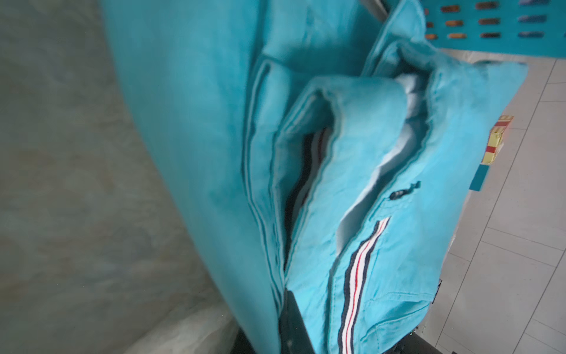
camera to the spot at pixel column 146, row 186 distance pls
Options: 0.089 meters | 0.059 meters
0.059 meters
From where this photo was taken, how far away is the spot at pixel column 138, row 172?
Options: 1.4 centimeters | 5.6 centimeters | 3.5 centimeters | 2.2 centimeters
5.6 centimeters
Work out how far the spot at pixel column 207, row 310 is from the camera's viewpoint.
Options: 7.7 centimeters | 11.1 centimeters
7.7 centimeters
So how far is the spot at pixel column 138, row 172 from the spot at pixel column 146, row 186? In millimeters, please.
5 millimeters
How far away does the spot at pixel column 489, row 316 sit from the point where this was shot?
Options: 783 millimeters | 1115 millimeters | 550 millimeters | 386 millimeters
550 millimeters
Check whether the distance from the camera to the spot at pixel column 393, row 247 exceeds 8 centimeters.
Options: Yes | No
Yes
